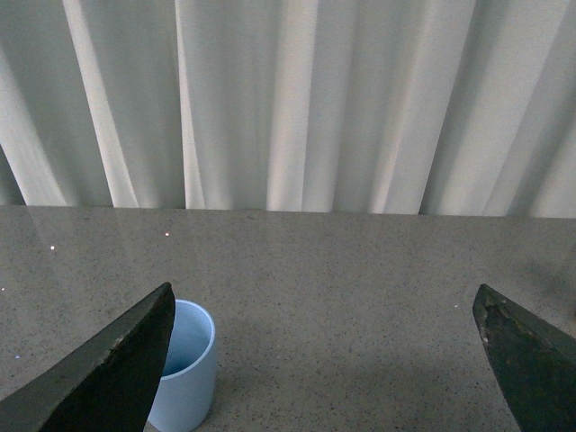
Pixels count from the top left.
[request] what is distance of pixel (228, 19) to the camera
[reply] The camera is 49.8 centimetres from pixel (228, 19).
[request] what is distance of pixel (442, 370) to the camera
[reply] The camera is 38.7 centimetres from pixel (442, 370).
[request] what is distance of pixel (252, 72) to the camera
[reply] The camera is 55.3 centimetres from pixel (252, 72).
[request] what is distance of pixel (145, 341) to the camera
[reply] The camera is 8.2 centimetres from pixel (145, 341).
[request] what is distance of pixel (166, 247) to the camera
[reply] The camera is 55.8 centimetres from pixel (166, 247).
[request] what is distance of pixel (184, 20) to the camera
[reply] The camera is 46.8 centimetres from pixel (184, 20).
